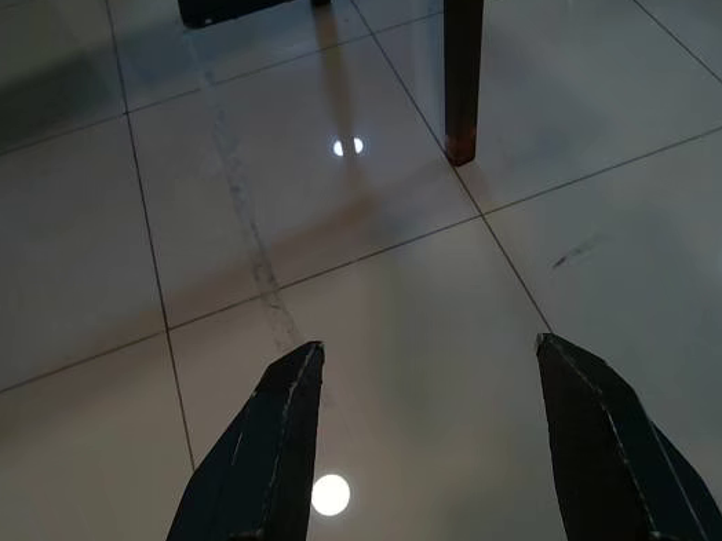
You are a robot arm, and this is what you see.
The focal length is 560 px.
The table leg @ (x=462, y=62) and the spot at pixel (x=655, y=540): which is further from the camera? Answer in a sentence.
Answer:
Of the table leg @ (x=462, y=62) and the spot at pixel (x=655, y=540), the one with the larger depth is the table leg @ (x=462, y=62).
Is the camera more than 0.56 m away from the spot at pixel (x=684, y=236)? True or false?
Answer:
True
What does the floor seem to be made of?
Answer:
It seems to be made of shiny, pale tiles.
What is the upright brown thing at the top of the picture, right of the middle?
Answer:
A furniture leg
Q: distance between the table leg @ (x=462, y=62) and the spot at pixel (x=451, y=203), in m? Answer in a sentence.
Answer:
Measured in 3D, the distance from the table leg @ (x=462, y=62) to the spot at pixel (x=451, y=203) is 0.235 m.
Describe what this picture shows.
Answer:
Two dark gripper fingers point over a glossy tiled floor with light reflections and some smudges, with a dark wooden furniture leg near the top.
